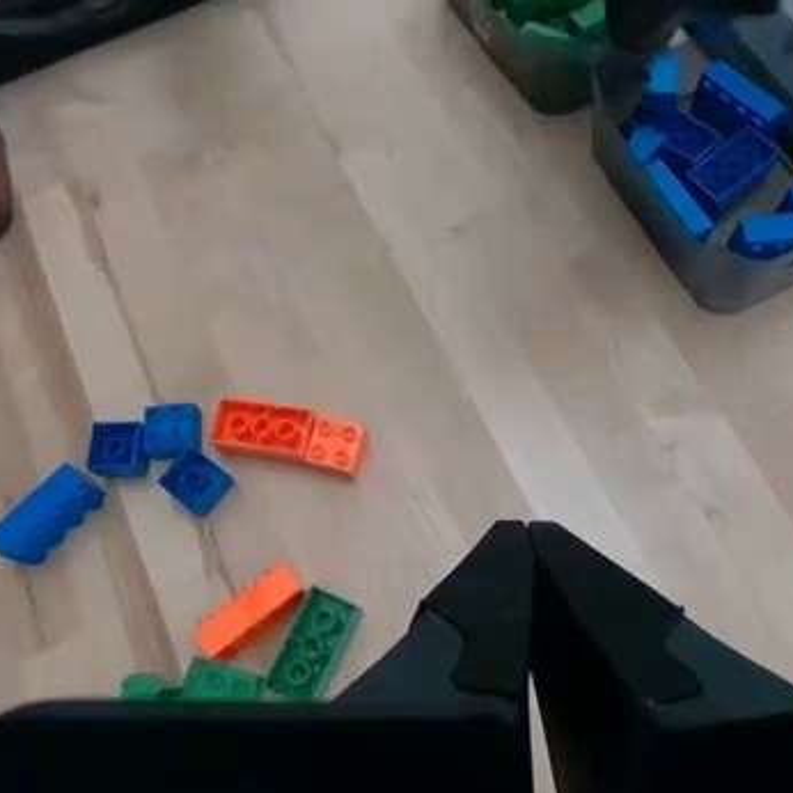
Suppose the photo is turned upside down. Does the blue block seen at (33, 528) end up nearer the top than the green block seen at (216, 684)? no
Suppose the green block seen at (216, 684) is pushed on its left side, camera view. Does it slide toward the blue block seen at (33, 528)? no
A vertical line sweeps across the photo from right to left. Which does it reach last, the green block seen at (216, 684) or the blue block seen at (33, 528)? the blue block
